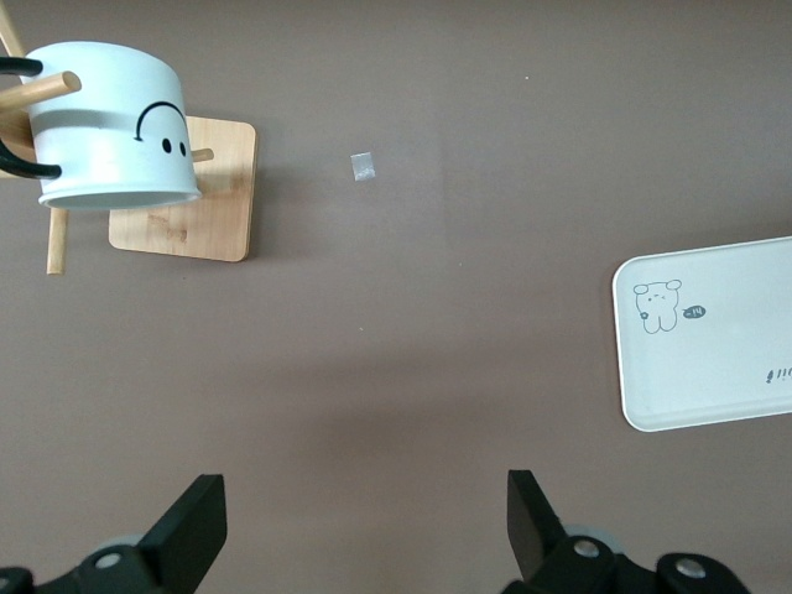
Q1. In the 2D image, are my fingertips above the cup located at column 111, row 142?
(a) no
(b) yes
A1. a

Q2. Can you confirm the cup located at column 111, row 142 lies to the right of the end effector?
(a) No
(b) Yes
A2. a

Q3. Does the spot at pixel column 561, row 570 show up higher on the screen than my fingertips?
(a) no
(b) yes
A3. a

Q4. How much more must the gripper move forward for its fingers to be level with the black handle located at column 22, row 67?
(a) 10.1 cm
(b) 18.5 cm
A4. a

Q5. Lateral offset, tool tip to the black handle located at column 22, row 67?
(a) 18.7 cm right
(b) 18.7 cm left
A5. b

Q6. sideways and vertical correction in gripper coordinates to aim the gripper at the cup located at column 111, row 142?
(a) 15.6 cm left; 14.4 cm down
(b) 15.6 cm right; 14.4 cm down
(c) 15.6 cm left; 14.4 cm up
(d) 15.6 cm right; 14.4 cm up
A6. c

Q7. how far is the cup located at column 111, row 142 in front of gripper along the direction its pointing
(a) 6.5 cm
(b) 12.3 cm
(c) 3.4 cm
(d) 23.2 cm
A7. b

